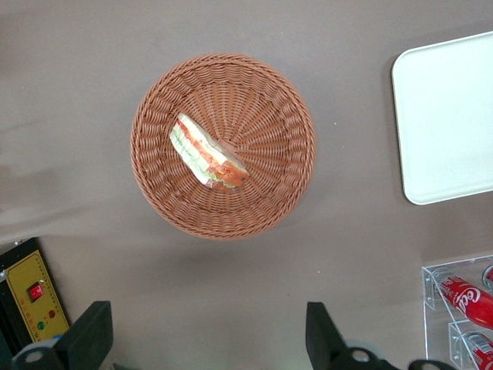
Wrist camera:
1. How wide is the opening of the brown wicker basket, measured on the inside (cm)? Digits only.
27.5
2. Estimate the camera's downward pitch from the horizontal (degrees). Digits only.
80
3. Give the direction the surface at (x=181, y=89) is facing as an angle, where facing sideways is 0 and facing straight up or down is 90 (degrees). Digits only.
41
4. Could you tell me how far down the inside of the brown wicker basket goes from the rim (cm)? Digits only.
4.5
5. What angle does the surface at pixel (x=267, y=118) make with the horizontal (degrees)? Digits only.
3
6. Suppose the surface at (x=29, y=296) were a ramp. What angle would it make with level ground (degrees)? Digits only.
89
